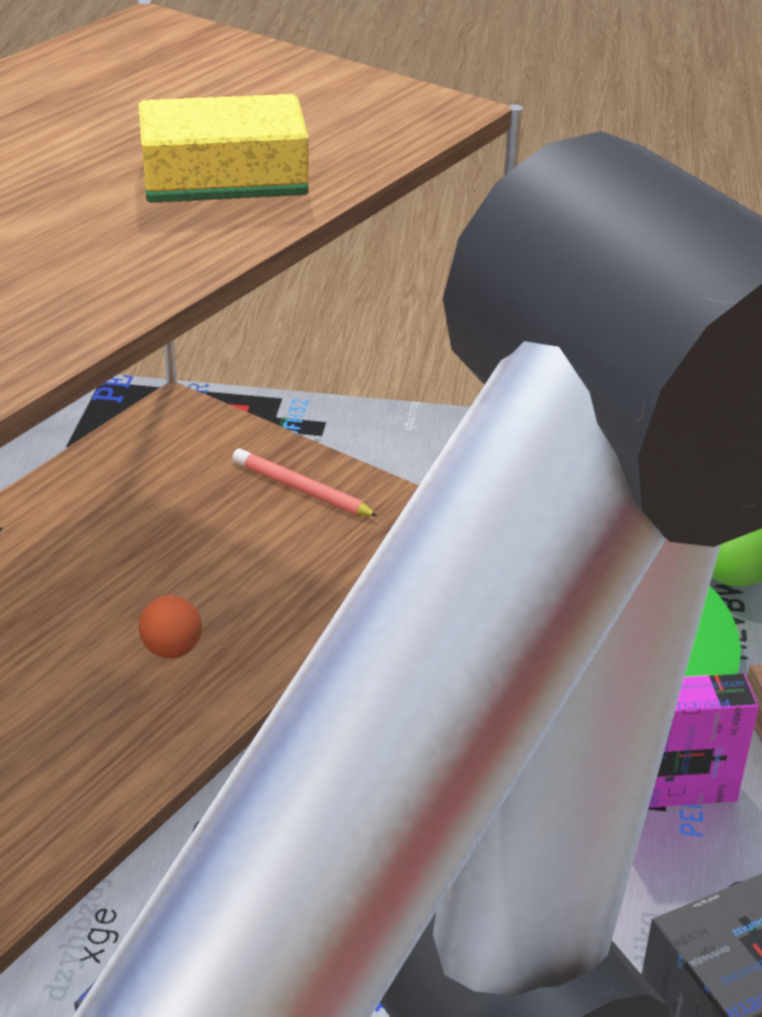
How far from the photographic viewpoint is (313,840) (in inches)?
16.05

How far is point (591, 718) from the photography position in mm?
507

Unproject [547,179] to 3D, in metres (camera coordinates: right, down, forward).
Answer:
(0.048, -0.096, 0.460)

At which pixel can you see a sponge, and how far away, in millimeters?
(223, 148), 831 millimeters

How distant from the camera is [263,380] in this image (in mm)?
2430

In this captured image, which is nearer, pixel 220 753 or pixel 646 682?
pixel 646 682

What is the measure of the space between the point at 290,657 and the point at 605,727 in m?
0.521

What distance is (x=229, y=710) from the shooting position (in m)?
0.974

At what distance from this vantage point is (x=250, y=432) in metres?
1.217

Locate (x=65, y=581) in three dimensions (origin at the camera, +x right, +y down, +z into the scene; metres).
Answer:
(-0.213, 0.049, 1.070)

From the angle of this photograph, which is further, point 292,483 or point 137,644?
point 292,483

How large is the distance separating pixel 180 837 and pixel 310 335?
1697 mm

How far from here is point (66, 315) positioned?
0.748 m

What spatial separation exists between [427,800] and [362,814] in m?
0.018

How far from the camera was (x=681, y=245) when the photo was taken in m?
0.424

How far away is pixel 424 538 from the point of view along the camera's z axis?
1.416ft

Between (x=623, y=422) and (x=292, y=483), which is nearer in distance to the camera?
(x=623, y=422)

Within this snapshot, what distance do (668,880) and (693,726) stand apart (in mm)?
87
